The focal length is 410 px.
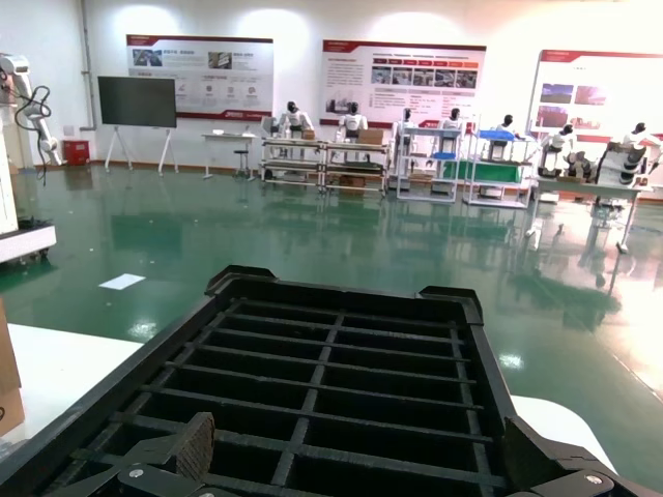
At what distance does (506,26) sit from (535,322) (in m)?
4.644

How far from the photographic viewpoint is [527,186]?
540.2 centimetres

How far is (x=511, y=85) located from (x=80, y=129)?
6518 millimetres

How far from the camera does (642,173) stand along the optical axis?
3726 millimetres

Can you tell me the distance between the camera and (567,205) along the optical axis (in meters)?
5.779

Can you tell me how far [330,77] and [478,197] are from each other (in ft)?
9.033

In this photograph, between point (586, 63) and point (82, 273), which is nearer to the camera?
point (82, 273)

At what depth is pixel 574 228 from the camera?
4663mm

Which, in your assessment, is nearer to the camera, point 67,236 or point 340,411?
point 340,411

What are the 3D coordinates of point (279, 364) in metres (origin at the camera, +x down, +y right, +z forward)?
(0.114, -0.055, 0.408)

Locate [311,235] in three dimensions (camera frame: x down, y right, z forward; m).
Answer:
(-0.149, -0.213, 3.862)

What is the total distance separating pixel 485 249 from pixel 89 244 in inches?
136.57

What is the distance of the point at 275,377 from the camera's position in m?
0.404

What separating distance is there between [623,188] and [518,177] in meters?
1.468

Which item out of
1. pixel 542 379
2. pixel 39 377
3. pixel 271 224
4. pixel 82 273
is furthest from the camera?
pixel 271 224

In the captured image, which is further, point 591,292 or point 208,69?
point 208,69

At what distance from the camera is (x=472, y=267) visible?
331.0 cm

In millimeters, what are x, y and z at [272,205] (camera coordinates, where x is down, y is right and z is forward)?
(-546, -725, 4856)

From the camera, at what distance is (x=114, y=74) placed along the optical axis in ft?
20.519

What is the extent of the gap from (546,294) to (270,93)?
4.885 m

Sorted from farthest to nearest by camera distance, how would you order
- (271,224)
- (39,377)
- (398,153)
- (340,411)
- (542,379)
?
(398,153), (271,224), (542,379), (39,377), (340,411)

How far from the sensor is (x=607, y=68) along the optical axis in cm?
520.9

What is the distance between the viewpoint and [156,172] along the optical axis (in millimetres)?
6469
